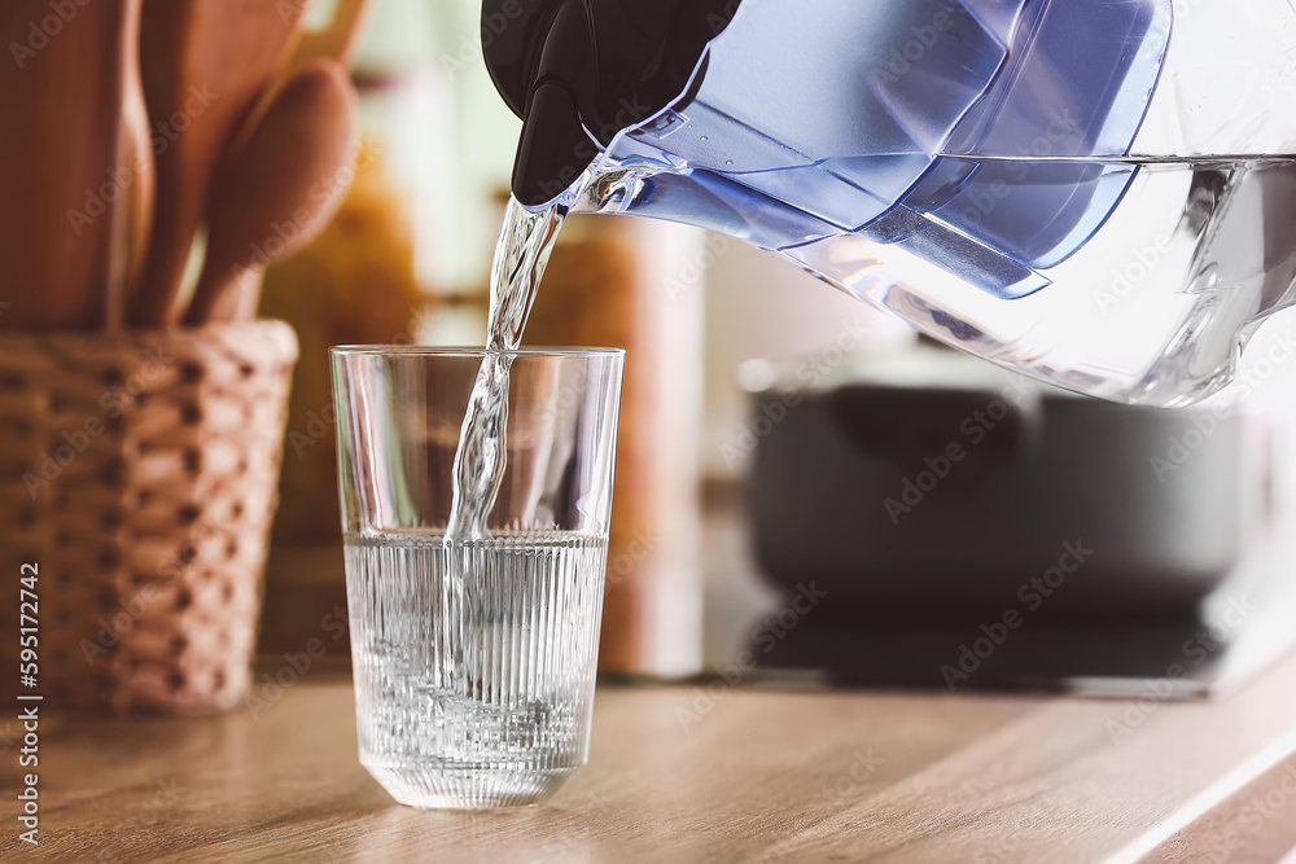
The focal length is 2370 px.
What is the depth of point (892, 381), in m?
0.871
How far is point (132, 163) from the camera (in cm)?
77.4
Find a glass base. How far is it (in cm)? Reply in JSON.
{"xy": [471, 786], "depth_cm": 64.5}
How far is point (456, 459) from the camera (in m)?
0.640
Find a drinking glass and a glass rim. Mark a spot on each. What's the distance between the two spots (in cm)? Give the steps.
Drinking glass: at (484, 588), depth ≈ 63.8 cm
Glass rim: at (469, 352), depth ≈ 64.0 cm
Offset across the image ≈ 6.4 cm
Depth offset = 64.0 - 63.8 = 0.2 cm
Distance = sqrt(offset across the image^2 + depth offset^2) = sqrt(6.4^2 + 0.2^2) = 6.4 cm
